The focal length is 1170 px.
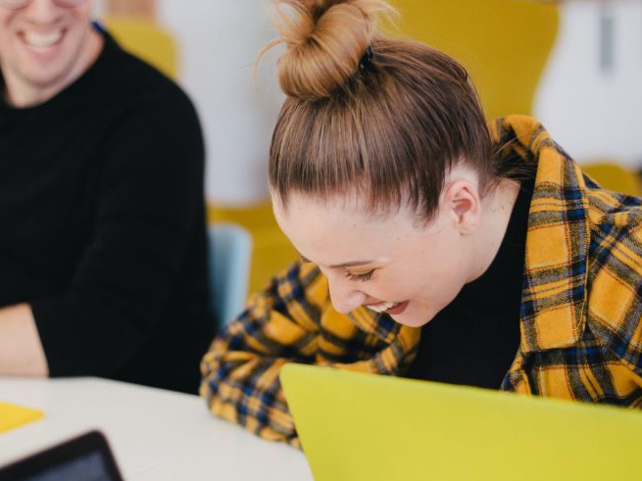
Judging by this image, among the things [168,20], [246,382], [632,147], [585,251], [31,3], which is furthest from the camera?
[632,147]

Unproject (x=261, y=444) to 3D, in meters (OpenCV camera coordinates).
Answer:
(-0.07, 0.24, 1.37)

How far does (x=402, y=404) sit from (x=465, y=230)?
32 centimetres

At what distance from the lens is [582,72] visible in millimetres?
5957

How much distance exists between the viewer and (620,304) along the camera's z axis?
1160 millimetres

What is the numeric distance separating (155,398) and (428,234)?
1.77ft

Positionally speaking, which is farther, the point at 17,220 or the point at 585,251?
the point at 17,220

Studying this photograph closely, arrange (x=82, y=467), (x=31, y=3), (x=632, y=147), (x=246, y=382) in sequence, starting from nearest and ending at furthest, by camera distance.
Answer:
(x=82, y=467)
(x=246, y=382)
(x=31, y=3)
(x=632, y=147)

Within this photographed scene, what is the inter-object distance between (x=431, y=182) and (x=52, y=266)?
0.97 m

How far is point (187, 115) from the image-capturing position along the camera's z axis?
6.17ft

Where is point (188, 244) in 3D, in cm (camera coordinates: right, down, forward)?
(-22, 1, 190)

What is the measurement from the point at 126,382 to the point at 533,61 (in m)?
2.13

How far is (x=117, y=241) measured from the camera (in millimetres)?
1734

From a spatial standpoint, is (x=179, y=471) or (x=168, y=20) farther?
(x=168, y=20)

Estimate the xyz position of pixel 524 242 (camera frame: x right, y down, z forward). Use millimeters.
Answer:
(218, 2, 1257)

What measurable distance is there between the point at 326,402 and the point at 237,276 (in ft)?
3.31

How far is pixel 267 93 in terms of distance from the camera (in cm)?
138

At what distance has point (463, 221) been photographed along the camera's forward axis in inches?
46.3

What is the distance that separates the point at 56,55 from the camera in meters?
1.90

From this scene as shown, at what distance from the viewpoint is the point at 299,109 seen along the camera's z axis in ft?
3.82

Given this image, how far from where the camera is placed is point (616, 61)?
6.21 meters

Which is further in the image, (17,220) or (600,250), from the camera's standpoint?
(17,220)

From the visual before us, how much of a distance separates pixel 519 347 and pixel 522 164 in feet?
0.66
